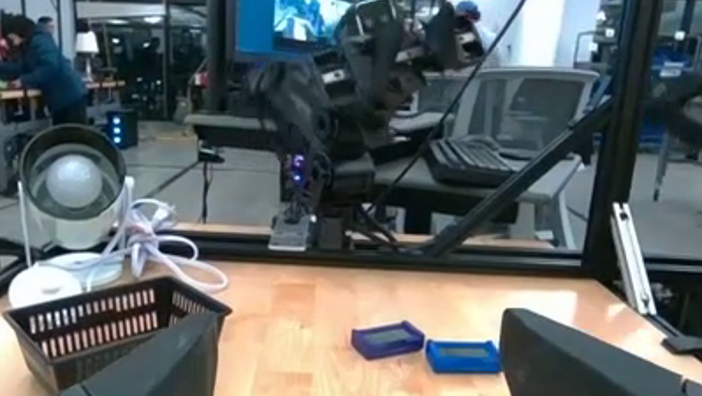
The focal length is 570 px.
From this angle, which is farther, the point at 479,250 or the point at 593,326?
the point at 479,250

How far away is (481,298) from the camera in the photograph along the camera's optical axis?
69.5 cm

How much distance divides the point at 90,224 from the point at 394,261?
1.283 ft

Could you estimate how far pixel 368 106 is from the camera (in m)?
0.646

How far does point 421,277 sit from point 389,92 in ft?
0.837

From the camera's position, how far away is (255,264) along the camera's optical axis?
2.464 ft

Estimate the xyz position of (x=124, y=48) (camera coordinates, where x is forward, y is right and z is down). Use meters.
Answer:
(5.154, -2.094, -1.376)

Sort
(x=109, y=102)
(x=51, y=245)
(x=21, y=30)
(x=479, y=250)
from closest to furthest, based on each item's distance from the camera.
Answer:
(x=51, y=245), (x=479, y=250), (x=21, y=30), (x=109, y=102)

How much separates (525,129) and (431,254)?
1198mm

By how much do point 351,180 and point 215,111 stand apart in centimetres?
60.5

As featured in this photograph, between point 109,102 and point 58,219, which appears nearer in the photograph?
point 58,219

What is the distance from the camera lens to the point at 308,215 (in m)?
0.799

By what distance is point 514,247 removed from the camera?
34.02 inches

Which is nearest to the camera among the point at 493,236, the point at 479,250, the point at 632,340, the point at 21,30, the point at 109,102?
the point at 632,340

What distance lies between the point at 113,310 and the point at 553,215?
2.619 ft

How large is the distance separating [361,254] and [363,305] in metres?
0.137

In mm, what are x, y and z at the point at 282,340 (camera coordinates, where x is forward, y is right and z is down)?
(547, -68, 139)

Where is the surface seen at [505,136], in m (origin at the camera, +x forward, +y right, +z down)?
(1.889, 0.492, -0.195)

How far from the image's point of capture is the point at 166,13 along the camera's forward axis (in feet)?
16.730

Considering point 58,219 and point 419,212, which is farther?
point 419,212

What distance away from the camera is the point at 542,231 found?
1081 millimetres

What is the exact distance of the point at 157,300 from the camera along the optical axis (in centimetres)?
54.2

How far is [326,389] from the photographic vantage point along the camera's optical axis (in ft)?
1.529
